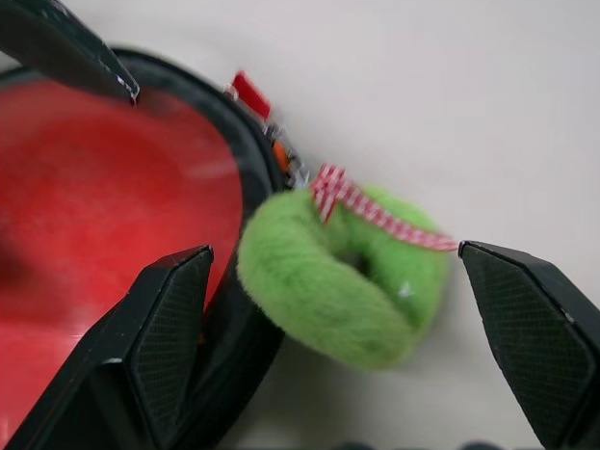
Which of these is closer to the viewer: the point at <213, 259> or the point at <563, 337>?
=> point at <563, 337>
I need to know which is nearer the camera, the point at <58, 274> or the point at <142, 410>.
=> point at <142, 410>
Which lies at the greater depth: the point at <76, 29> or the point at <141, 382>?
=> point at <76, 29>
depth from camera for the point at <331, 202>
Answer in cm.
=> 12.5
